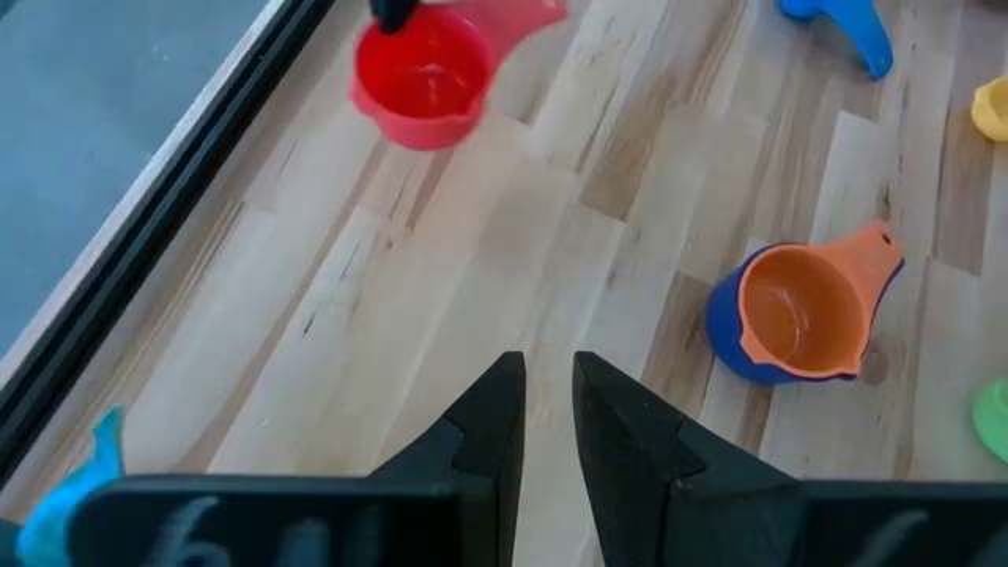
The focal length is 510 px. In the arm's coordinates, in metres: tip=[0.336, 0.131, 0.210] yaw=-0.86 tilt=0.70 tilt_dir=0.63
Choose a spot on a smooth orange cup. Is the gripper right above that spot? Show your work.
Smooth orange cup: at (793, 306)
Where the gripper would land: (502, 440)
Gap right in the image ≈ 0.200 m
Gap up in the image ≈ 0.089 m
Image right, in the arm's axes = (cos(yaw), sin(yaw)) = (cos(-0.86), sin(-0.86)) = (0.652, -0.758)
Image up, in the arm's axes = (-sin(yaw), cos(yaw)) = (0.758, 0.652)
Move = gap right * image right + gap up * image up = 0.200 * (0.652, -0.758) + 0.089 * (0.758, 0.652) = (0.198, -0.094) m
Target = tip + move = (0.336, 0.131) + (0.198, -0.094) = (0.534, 0.037) m
Distance to move = sqrt(0.198^2 + (-0.094)^2) = 0.219 m
Lined up (within 0.02 m)? 0.219 >= 0.02, so no
